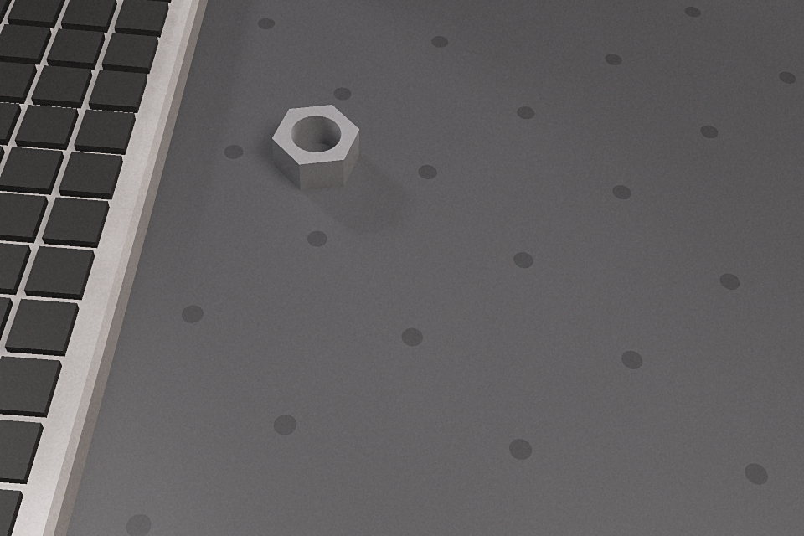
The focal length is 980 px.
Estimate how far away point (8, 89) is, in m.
0.328
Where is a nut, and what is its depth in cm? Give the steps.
Position in the image: (316, 131)
Opposite edges: (273, 151), (358, 143)
Size in the image = sqrt((358 - 273)**2 + (151 - 143)**2) = 85 px
Real size ~ 2.9 cm
Depth = focal length * real size / size in the image = 980 * 2.9 / 85 = 33.4 cm
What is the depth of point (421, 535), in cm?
26.4
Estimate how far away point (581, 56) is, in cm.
38.0
